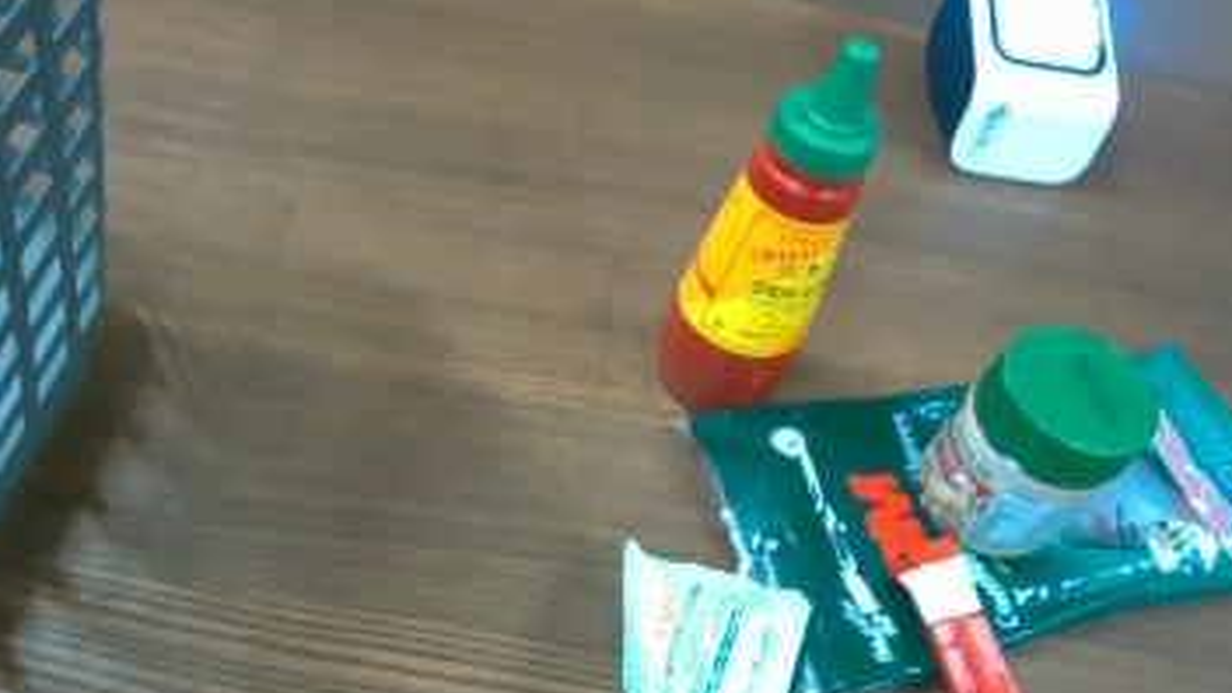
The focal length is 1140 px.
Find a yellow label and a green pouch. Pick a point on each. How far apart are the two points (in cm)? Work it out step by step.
Yellow label: at (757, 274), depth ~ 46.3 cm
Green pouch: at (1202, 526), depth ~ 52.0 cm
Gap across the image ~ 24.1 cm
Depth gap = 52.0 - 46.3 = 5.7 cm
Distance = sqrt(gap across the image**2 + depth gap**2) = sqrt(24.1**2 + 5.7**2) = 24.8 cm
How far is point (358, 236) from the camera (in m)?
0.557
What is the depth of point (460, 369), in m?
0.521
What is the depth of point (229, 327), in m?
0.511
